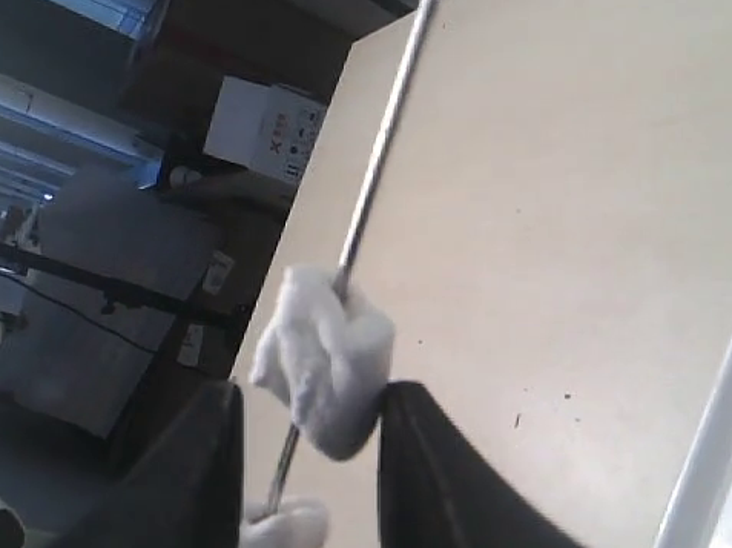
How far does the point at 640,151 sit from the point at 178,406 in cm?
161.9

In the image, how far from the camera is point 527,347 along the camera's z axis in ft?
1.654

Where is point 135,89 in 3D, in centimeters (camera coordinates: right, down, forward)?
(-63.9, -51.2, 204.6)

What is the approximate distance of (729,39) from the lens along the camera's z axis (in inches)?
17.56

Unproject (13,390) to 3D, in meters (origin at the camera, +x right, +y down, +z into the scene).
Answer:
(-0.955, 0.316, 2.021)

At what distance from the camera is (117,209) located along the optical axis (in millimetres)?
2001

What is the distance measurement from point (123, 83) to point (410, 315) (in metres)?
1.794

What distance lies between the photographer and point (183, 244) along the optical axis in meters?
1.996

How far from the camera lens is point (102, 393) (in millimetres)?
1911

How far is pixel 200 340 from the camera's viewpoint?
1915mm

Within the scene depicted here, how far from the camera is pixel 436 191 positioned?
681 mm

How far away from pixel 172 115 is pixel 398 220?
157.8cm

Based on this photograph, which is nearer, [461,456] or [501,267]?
[461,456]

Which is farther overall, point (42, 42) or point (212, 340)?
point (42, 42)

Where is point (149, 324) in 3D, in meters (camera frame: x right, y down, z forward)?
(-0.551, 0.129, 1.904)

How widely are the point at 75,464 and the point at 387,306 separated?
154.4cm

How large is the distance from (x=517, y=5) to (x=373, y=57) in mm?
301

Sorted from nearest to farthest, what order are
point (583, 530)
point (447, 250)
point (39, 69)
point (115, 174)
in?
point (583, 530) < point (447, 250) < point (115, 174) < point (39, 69)

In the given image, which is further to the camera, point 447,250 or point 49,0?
point 49,0

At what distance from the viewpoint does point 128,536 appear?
0.074 meters

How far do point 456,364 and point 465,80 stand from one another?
0.940ft

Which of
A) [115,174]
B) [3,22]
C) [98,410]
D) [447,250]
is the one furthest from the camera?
[3,22]

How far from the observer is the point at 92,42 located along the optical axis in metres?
2.408
